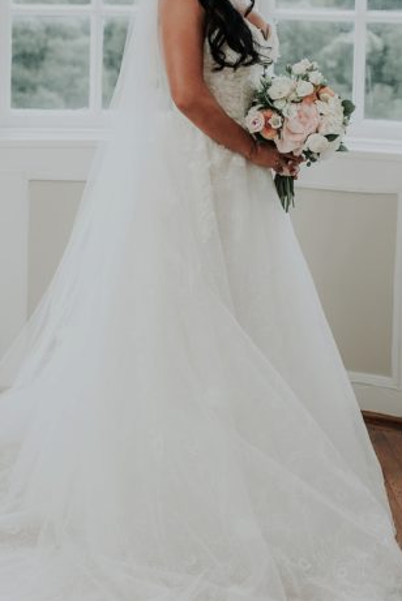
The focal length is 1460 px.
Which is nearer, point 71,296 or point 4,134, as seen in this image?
point 71,296

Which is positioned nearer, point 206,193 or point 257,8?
point 206,193

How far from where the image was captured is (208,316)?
3.77m

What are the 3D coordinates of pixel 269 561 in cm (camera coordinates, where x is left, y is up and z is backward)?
(-16, -61, -351)

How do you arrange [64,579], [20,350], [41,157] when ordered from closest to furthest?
1. [64,579]
2. [20,350]
3. [41,157]

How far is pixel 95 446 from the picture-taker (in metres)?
3.72

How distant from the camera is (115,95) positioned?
400cm

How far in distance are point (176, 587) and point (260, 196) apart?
1.08 meters

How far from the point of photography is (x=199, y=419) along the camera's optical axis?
3695 mm

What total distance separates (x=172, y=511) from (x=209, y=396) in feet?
0.99

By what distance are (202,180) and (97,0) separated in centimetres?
153

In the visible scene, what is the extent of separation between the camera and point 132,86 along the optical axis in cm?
393

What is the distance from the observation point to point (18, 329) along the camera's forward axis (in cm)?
517

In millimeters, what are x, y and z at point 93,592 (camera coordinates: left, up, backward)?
(253, -679, -3469)

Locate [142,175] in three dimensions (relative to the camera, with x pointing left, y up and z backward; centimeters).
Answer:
(15, 33, -386)

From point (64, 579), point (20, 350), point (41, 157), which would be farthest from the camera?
point (41, 157)

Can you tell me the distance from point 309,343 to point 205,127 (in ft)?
2.12

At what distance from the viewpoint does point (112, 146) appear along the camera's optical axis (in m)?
3.96

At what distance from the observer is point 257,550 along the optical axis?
354 centimetres

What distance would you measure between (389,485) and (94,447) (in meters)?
1.19

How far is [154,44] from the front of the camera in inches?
153

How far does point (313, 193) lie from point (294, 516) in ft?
5.44

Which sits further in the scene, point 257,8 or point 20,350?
point 257,8
